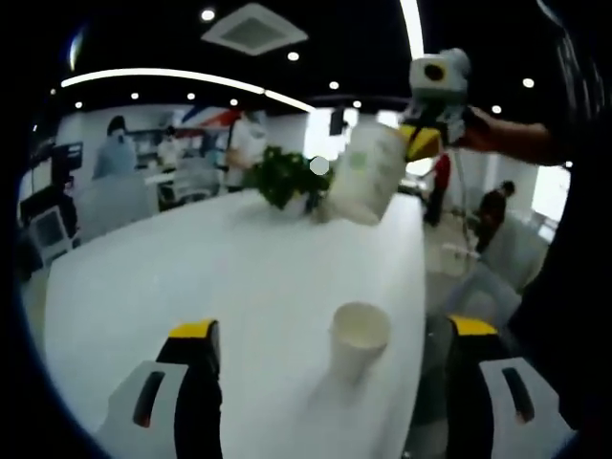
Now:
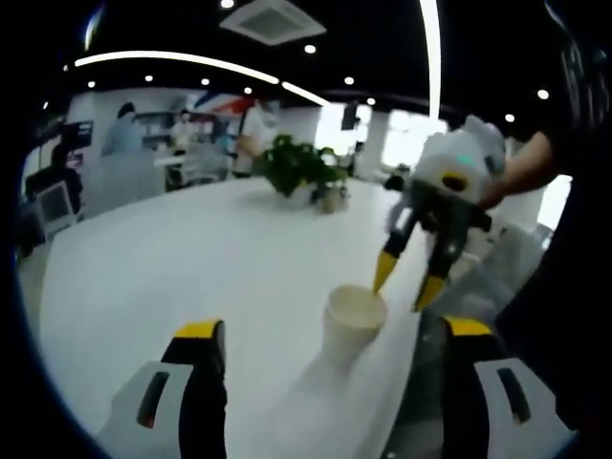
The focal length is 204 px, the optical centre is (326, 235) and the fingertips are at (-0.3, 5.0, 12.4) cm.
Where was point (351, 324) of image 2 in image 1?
[358, 345]
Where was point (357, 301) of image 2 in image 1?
[362, 319]
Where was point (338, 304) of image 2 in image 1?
[344, 325]
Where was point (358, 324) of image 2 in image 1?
[364, 345]
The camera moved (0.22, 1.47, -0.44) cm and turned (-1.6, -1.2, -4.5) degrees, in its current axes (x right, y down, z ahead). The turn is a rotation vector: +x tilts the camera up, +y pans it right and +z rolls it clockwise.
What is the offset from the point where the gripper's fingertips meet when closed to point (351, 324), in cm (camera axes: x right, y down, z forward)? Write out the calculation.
In image 1: (358, 345)
Lens distortion: too large to triangulate
Estimated depth ≈ 20.2 cm
Right of the camera ≈ 2.6 cm
Down from the camera ≈ 9.5 cm
From the fingertips = (right, down, depth) - fingertips = (2.6, 9.5, 20.2) - (-0.3, 5.0, 12.4) = (2.9, 4.5, 7.8) cm
If I closed now, would that point be between the fingertips? no
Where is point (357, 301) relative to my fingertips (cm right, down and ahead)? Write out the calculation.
In image 1: (362, 319)
Lens distortion: too large to triangulate
Estimated depth ≈ 23.7 cm
Right of the camera ≈ 3.7 cm
Down from the camera ≈ 8.1 cm
From the fingertips = (right, down, depth) - fingertips = (3.7, 8.1, 23.7) - (-0.3, 5.0, 12.4) = (4.0, 3.1, 11.3) cm
If I closed now, would that point be between the fingertips? no
